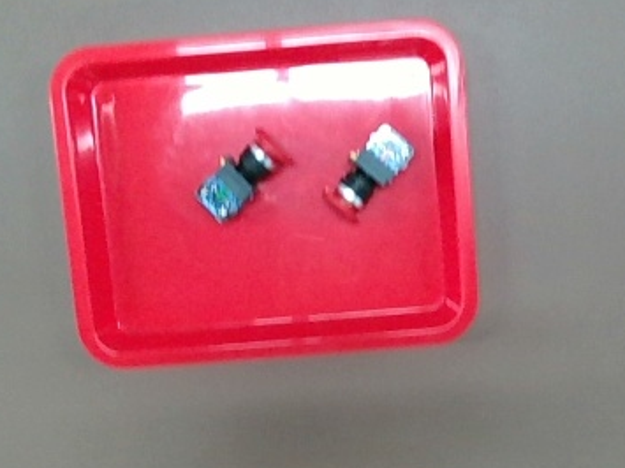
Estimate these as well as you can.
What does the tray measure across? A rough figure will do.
It measures about 331 mm.
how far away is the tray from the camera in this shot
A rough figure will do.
Maybe 587 mm.
